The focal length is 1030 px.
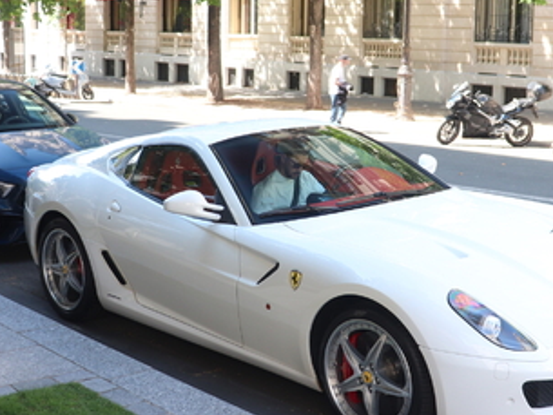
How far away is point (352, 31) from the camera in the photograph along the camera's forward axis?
35057 mm

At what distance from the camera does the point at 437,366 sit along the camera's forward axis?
4.68 m

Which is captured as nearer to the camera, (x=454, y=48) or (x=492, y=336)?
(x=492, y=336)

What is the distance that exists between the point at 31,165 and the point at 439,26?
23.9 m

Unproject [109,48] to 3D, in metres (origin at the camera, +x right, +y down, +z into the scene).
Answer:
(-7.81, -7.51, 49.09)

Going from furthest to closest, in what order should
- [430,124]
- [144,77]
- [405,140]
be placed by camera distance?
[144,77], [430,124], [405,140]

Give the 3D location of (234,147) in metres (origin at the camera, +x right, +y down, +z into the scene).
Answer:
(-0.25, -0.37, 6.34)

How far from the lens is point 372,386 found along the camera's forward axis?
5.07 meters

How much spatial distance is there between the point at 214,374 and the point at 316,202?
4.12 ft

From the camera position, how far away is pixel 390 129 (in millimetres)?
23594

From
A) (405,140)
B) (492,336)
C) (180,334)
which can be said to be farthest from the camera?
(405,140)

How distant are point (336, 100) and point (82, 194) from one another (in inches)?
651

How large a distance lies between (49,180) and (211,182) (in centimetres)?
187

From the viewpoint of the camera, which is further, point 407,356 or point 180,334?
point 180,334

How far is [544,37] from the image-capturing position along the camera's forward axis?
94.2 feet

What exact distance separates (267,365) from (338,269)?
2.78 feet

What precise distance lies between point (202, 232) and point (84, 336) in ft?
4.21

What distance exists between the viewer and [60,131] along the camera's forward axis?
1056 centimetres

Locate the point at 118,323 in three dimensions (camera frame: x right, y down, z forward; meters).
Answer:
(-1.12, 0.83, 7.51)

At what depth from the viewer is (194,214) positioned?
5807 millimetres

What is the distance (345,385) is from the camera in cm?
518

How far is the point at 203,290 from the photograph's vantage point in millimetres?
5966
